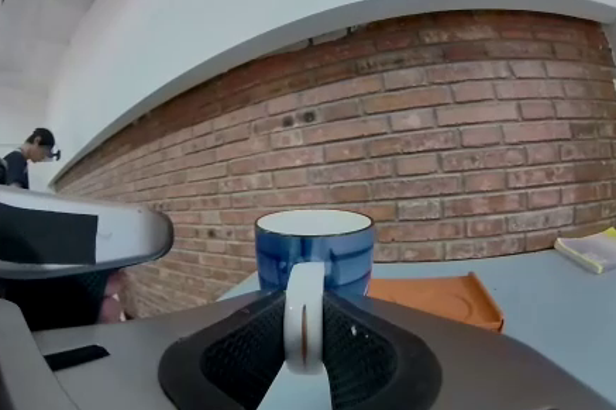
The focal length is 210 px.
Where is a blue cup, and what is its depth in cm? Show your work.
Position in the image: (333, 237)
Opposite edges: (256, 247), (373, 253)
Size in pixels = √((373 - 256)² + (253 - 247)²) = 117 px
Real size ≈ 7.0 cm
Depth = focal length × real size / size in pixels = 210 × 7.0 / 117 = 12.6 cm
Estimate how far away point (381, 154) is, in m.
0.54
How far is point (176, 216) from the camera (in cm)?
87.0
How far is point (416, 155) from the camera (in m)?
0.50
